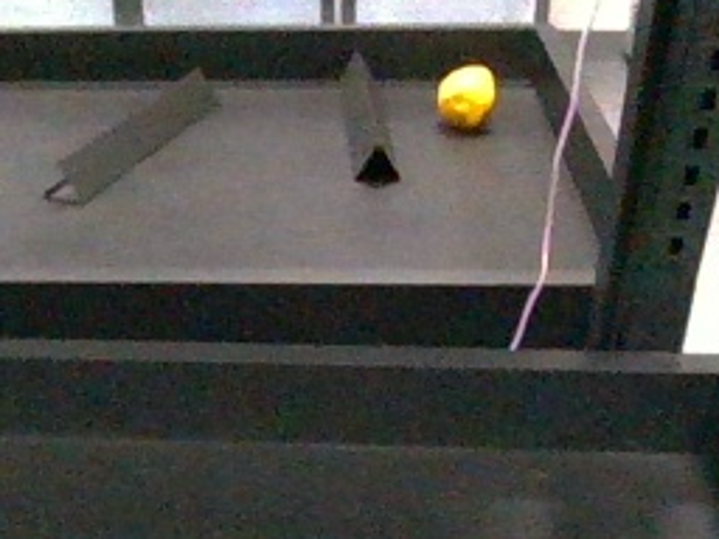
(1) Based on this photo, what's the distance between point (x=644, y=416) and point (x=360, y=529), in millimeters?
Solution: 225 millimeters.
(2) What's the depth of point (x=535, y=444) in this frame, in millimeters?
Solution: 814 millimeters.
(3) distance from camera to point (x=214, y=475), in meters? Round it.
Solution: 0.77 meters.
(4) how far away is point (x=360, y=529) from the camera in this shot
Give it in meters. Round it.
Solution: 0.73 meters.
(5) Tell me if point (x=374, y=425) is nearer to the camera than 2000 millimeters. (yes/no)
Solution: Yes.
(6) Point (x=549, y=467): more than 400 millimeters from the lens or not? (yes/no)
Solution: Yes.
